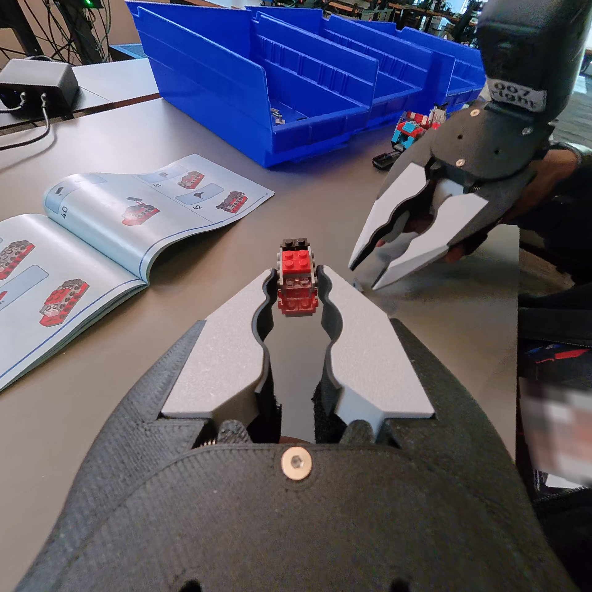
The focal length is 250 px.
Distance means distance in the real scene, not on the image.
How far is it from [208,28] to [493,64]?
0.471 m

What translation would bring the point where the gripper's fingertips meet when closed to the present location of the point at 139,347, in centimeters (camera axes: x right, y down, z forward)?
(-10.8, 5.2, 1.8)

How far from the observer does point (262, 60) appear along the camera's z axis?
1.500 ft

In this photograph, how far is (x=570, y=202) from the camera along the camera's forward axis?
0.234 metres

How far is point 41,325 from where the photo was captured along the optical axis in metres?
0.163

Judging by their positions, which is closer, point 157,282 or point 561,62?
point 561,62

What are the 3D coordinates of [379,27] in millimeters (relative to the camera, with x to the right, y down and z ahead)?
(207, -666, 616)

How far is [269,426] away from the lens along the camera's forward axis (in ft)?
0.506

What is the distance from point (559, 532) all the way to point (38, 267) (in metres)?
0.378

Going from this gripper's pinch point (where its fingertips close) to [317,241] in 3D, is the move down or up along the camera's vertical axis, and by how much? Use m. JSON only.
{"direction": "up", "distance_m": 0.041}

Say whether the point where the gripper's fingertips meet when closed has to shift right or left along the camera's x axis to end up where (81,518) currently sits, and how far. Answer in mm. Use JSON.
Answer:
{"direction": "left", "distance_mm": 40}

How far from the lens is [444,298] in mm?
242

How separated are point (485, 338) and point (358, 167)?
287mm

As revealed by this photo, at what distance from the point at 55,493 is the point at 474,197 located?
312mm

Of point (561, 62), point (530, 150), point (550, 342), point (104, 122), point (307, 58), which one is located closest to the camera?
point (561, 62)

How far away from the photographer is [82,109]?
13.89 inches

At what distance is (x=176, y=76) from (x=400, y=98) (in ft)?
1.226

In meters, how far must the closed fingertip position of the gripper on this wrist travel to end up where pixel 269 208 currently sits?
0.158

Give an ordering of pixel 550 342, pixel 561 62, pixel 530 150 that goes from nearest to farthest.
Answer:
1. pixel 561 62
2. pixel 530 150
3. pixel 550 342

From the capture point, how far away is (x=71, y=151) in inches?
11.42

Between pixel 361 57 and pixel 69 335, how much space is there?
1.561ft

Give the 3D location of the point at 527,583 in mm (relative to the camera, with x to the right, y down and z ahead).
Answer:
(35, 43, 37)

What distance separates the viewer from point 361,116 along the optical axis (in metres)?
0.374

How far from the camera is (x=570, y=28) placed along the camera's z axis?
0.114 metres

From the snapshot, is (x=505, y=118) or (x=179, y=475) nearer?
(x=179, y=475)

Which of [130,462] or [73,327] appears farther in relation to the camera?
[73,327]

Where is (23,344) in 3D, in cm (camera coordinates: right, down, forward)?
(-17.2, 3.0, 15.7)
